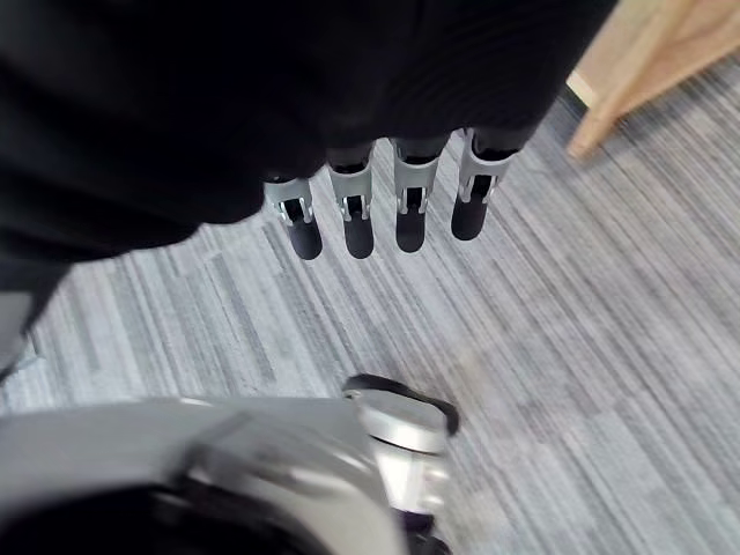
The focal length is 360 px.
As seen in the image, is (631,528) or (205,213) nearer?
(205,213)

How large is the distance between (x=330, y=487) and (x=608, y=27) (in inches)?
20.82

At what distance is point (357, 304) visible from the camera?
60.2cm

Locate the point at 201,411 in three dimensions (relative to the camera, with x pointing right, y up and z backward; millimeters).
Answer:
(-65, -50, -159)

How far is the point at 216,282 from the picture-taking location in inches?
26.31

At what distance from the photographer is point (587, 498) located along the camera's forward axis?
1.638ft

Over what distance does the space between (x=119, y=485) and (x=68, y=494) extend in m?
0.014

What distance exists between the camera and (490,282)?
1.854ft

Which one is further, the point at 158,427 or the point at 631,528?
the point at 631,528

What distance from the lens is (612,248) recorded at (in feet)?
1.772

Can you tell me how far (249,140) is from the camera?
6.0cm

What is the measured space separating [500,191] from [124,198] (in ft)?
1.981

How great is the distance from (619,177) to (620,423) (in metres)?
0.360

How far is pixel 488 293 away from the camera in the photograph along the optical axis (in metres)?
0.563

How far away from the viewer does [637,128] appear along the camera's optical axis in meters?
0.560

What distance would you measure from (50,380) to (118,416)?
0.763m

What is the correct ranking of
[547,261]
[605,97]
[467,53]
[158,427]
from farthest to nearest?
[547,261] > [605,97] > [158,427] > [467,53]

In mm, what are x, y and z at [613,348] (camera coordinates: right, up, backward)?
(370, -76, -521)

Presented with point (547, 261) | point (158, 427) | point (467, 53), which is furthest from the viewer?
point (547, 261)

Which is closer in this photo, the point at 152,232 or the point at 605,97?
the point at 152,232

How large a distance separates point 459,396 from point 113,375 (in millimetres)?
616

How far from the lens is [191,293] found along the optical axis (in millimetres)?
676

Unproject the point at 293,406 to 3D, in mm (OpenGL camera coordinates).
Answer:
(-32, -59, -194)
